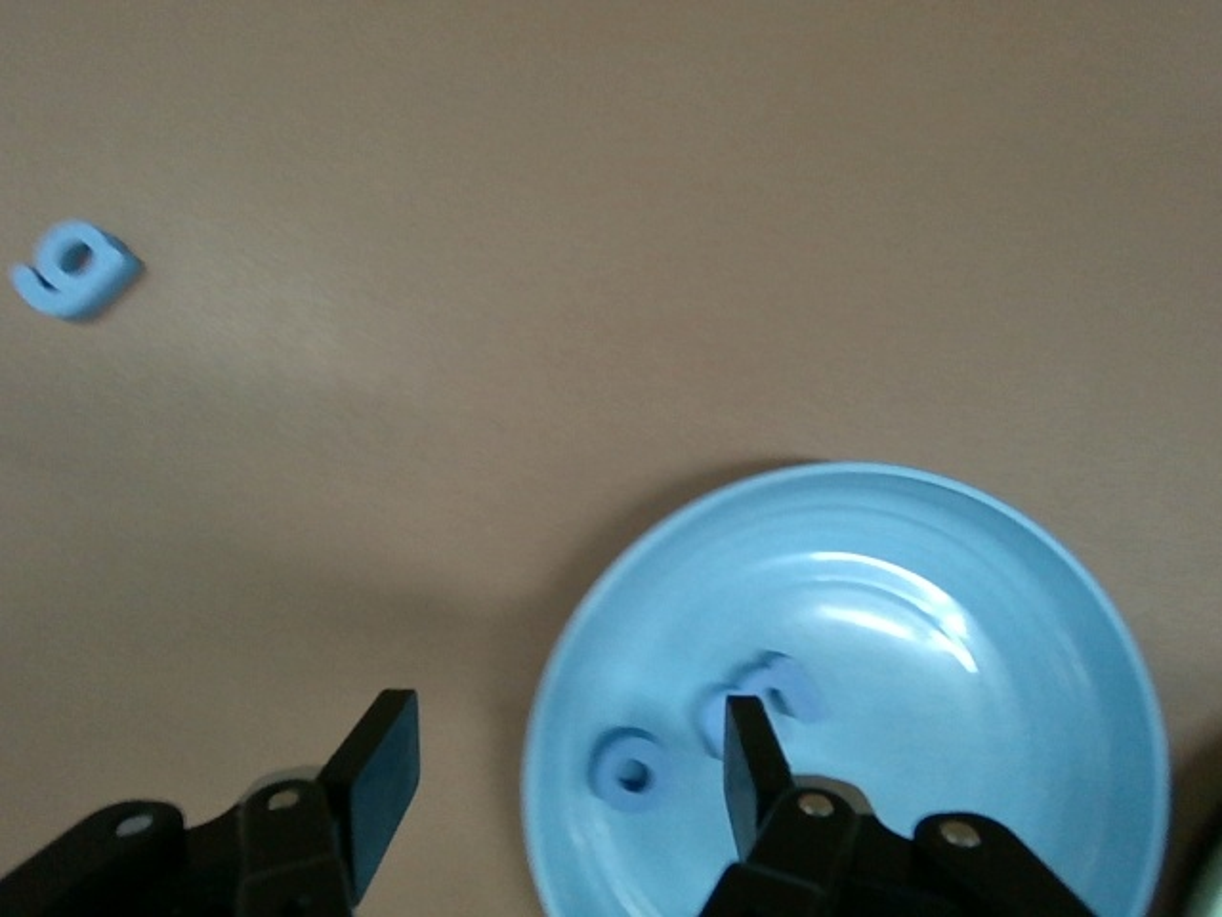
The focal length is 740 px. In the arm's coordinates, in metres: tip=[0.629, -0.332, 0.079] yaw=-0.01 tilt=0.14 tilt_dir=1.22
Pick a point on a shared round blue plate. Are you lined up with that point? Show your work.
Shared round blue plate: at (940, 663)
Where the gripper would land: (574, 681)
Error right in the image: about 0.121 m
Error up in the image: about -0.002 m
Image right, in the arm's axes = (cos(yaw), sin(yaw)) = (cos(-0.01), sin(-0.01)) = (1.000, -0.010)
Image up, in the arm's axes = (-sin(yaw), cos(yaw)) = (0.010, 1.000)
Move = error right * image right + error up * image up = 0.121 * (1.000, -0.010) + (-0.002) * (0.010, 1.000) = (0.121, -0.003) m
Goal = tip + move = (0.629, -0.332) + (0.121, -0.003) = (0.750, -0.335) m
Distance to move = sqrt(0.121^2 + (-0.003)^2) = 0.121 m
Lined up (within 0.02 m)? 0.121 >= 0.02, so no
